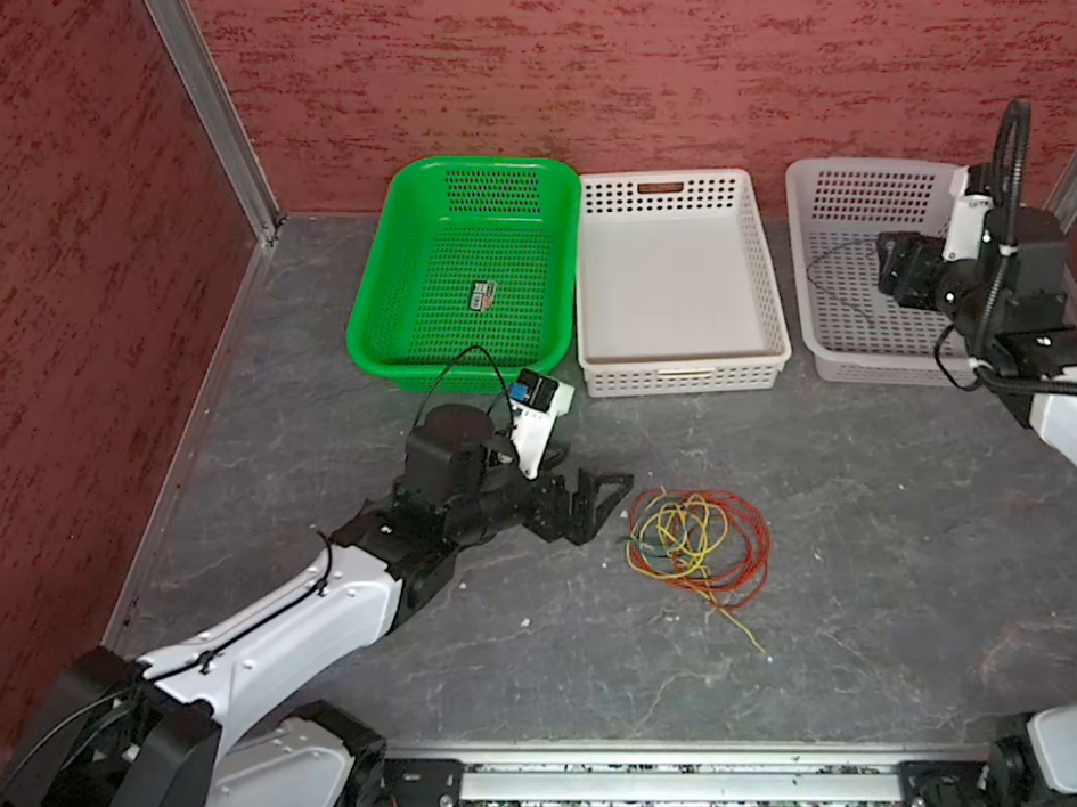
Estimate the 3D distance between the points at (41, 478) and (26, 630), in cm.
14.0
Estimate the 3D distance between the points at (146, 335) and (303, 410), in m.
0.198
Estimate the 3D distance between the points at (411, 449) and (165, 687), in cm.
24.0
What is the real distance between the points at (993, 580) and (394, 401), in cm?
72.9
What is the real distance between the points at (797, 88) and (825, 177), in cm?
15.3
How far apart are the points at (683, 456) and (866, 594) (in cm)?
25.2
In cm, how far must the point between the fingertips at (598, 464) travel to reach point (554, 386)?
12.3
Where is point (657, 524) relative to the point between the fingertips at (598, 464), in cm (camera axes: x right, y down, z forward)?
6.2, 8.3, 7.7
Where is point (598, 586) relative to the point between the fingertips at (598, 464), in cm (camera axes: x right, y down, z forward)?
-0.2, 14.1, 5.0
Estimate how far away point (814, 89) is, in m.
1.103
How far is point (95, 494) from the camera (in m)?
0.875
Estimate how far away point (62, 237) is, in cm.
82.4
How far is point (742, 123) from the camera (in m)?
1.150
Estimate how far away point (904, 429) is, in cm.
102.5
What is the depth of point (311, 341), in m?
1.102
